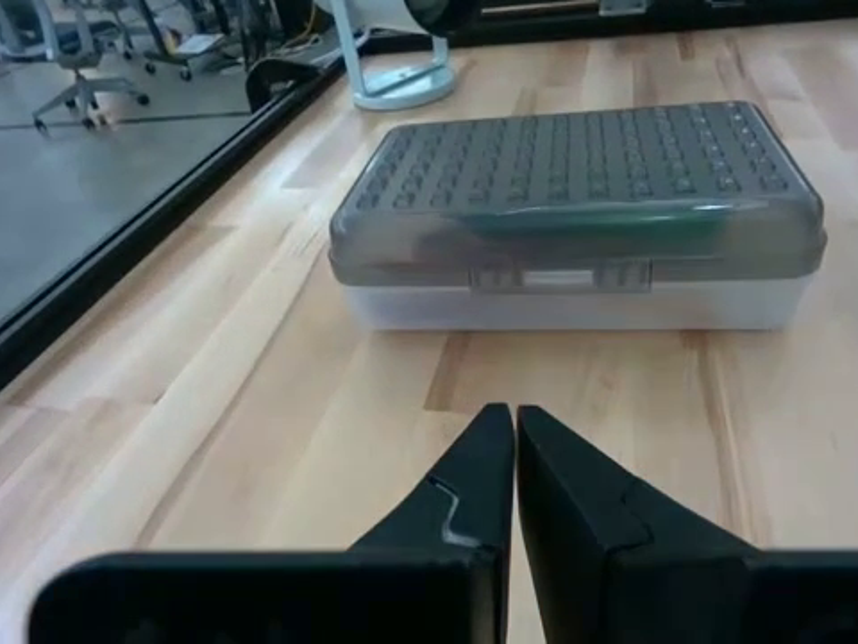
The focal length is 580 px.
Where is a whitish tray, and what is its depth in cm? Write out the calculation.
Location: (578, 308)
Edge pixels: (331, 219), (822, 213)
Span in the image = sqrt((822 - 331)^2 + (219 - 213)^2) = 491 px
Real span ≈ 18.9 cm
Distance = focal length * real span / span in the image = 580 * 18.9 / 491 = 22.3 cm
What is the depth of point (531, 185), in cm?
24.2
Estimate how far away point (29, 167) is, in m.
2.53
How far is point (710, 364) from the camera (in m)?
0.22
